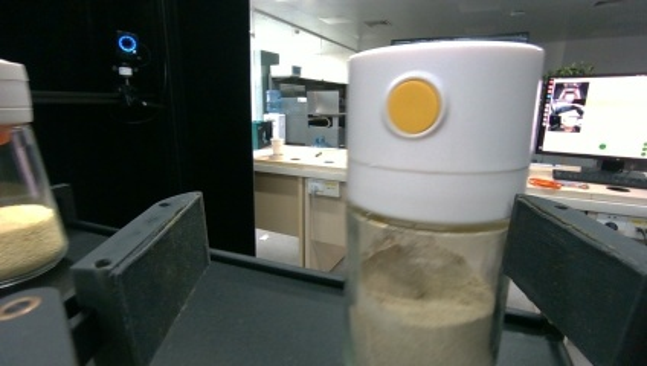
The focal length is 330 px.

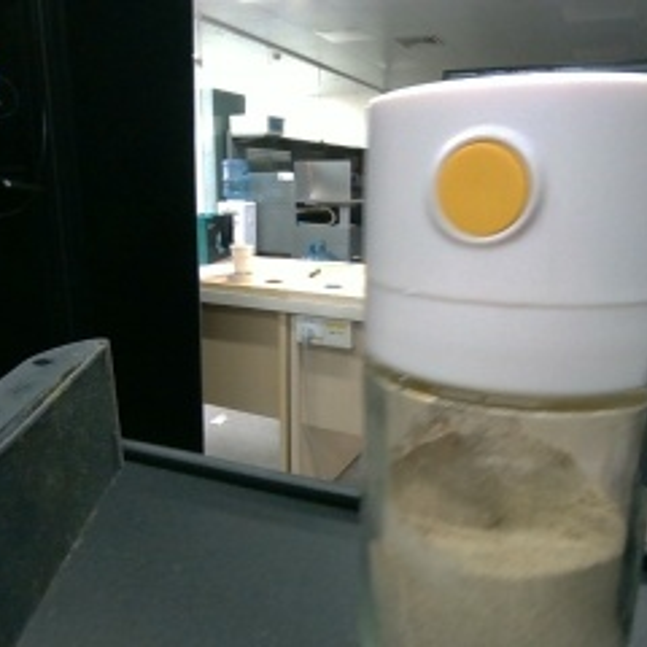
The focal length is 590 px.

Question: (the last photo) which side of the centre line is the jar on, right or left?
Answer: right

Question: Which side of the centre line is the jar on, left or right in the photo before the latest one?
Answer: right

